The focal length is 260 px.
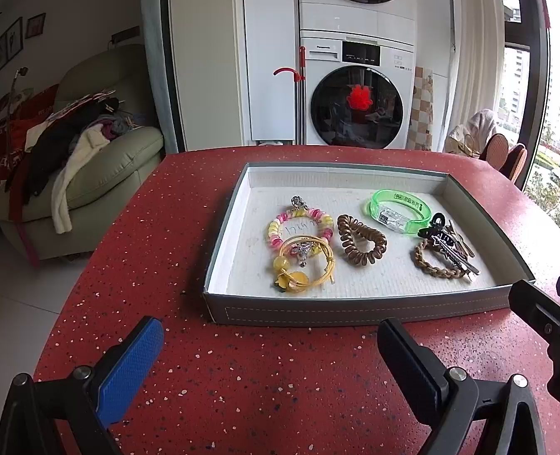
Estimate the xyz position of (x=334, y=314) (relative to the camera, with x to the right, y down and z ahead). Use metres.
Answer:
(0.036, 0.056, 0.158)

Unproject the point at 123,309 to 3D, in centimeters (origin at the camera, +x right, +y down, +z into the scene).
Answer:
(-13.4, 6.9, 18.3)

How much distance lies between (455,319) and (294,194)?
228 mm

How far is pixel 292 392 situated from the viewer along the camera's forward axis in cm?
13.3

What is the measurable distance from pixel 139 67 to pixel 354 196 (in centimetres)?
136.4

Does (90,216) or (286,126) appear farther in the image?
(286,126)

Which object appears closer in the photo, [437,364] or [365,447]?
[437,364]

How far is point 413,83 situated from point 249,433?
1.545 meters

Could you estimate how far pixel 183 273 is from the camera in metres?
0.218

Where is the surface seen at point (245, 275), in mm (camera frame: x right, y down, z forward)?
(-29, 40, 209)

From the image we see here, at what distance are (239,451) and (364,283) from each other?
0.155 meters

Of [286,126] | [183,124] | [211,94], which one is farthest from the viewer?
[286,126]

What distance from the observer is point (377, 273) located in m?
0.207

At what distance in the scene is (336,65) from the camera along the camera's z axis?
104.7cm

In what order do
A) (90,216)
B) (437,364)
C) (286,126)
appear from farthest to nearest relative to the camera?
(286,126)
(90,216)
(437,364)

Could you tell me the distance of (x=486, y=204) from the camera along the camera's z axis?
320mm

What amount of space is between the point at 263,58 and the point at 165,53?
48.7 cm

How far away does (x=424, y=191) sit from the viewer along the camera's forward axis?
0.326 metres

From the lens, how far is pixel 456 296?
0.483 feet

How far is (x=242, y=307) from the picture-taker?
157 mm

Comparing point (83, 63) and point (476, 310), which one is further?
point (83, 63)

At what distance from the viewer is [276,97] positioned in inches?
47.14

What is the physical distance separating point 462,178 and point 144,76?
1.408 metres
